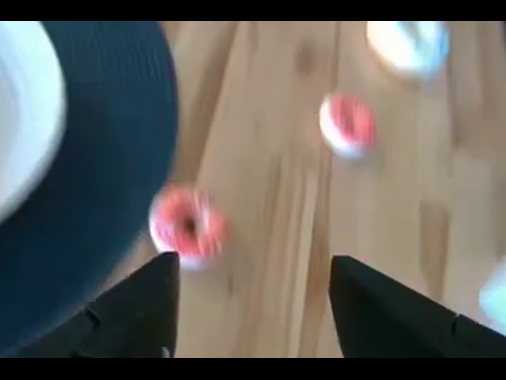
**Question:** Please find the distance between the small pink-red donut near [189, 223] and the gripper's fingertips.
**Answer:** 165 millimetres

